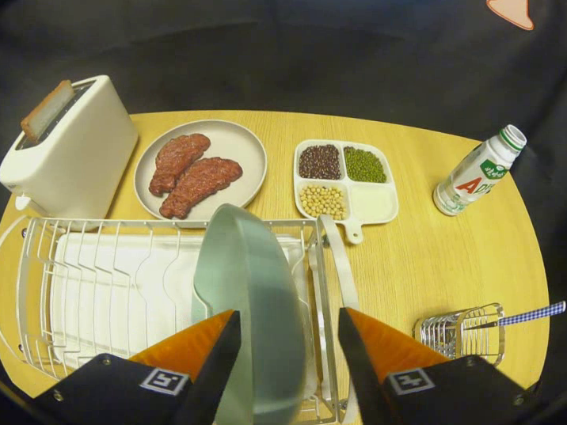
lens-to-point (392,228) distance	350 mm
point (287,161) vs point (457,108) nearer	Point (287,161)
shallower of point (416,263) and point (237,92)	Point (416,263)
